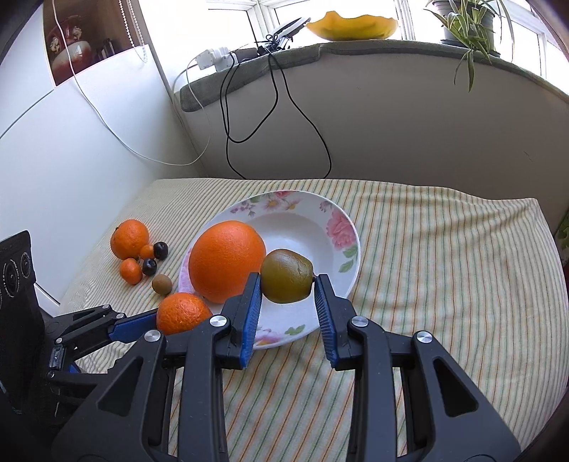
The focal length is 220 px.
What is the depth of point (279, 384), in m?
0.135
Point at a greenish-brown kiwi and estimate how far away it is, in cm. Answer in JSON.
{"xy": [287, 276], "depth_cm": 11.1}
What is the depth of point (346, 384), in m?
0.124
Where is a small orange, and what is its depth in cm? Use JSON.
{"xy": [183, 316], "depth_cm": 10.9}
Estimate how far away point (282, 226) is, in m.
0.245
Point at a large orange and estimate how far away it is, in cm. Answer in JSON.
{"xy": [227, 259], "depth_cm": 16.5}
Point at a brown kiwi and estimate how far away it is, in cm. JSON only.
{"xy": [162, 284], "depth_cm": 22.2}
